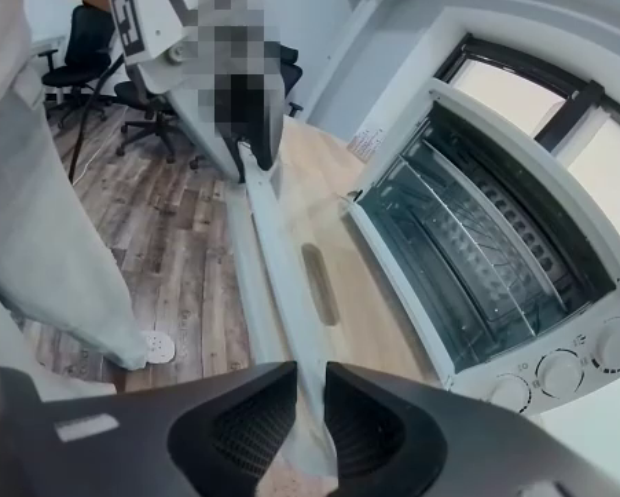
(1) Quick one: depth of the surface at 342,281?
Solution: 27.3 centimeters.
(2) How far is the surface at 257,81 from me, looking through this camera?
Solution: 15.0 centimeters.
(3) Compared with the surface at 469,351, is the surface at 422,233 closer to the camera?
Solution: No.
(4) Give me the range from the camera to the surface at 338,124.
Solution: 156.4 centimeters.
(5) I'd like the distance from the camera to the surface at 402,262.
Solution: 32.6 centimeters.
